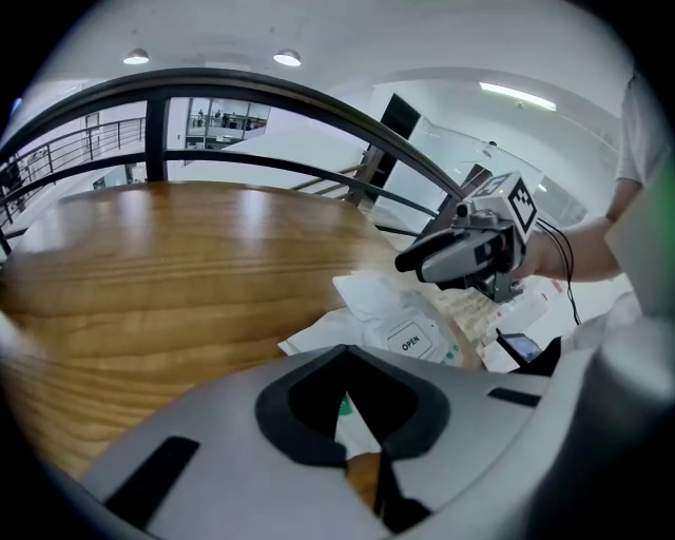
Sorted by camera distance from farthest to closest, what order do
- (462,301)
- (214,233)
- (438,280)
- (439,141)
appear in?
(439,141)
(462,301)
(214,233)
(438,280)

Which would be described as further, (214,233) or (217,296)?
(214,233)

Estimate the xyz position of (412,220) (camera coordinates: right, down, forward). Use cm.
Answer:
(171.2, -116.9, 344.4)

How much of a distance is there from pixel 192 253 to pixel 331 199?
422 mm

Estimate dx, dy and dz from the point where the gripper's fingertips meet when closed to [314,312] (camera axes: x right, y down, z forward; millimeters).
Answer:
(-36, -6, 68)

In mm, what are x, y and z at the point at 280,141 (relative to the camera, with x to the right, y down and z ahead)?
(-642, -1402, 1394)

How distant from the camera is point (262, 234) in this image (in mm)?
239

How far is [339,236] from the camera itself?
32.7 cm

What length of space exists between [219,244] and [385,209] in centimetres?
434.8

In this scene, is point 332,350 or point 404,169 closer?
point 332,350

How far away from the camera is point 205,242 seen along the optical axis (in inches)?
7.24

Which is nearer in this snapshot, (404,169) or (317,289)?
(317,289)

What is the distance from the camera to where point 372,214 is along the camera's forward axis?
3.21 metres

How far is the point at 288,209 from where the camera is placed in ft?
1.09

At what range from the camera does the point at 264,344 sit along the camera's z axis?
0.435 feet

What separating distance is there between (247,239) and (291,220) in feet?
0.35

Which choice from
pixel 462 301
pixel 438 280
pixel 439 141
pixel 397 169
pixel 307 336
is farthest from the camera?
pixel 397 169

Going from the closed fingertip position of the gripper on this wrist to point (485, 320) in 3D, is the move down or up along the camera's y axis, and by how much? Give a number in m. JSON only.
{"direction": "down", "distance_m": 0.707}

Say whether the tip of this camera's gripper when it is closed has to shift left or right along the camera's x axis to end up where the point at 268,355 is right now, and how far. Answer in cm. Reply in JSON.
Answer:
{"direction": "left", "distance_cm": 7.2}

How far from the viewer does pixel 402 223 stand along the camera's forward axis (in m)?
3.67

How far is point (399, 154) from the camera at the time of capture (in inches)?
21.01

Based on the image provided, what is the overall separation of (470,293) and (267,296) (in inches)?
128.84

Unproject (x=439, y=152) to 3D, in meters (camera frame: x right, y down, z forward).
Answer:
(2.154, -2.566, 2.643)

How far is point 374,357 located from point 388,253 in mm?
303

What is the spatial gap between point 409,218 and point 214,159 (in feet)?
12.69

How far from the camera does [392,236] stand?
2.81 metres

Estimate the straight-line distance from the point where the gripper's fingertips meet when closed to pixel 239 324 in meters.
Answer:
0.11
